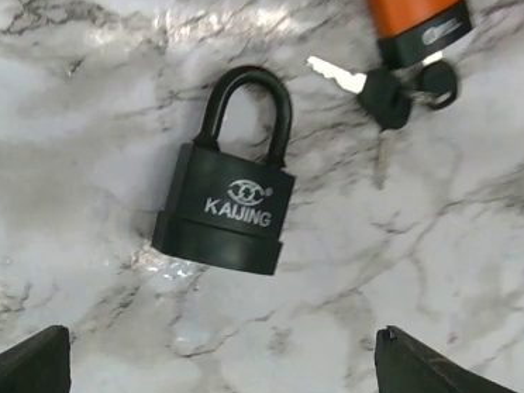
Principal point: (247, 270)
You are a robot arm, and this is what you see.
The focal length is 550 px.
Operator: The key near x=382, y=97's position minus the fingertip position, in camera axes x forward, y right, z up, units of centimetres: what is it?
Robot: (12.2, 7.3, 10.4)
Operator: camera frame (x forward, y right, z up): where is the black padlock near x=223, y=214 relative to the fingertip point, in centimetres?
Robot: (8.5, -0.4, 4.2)
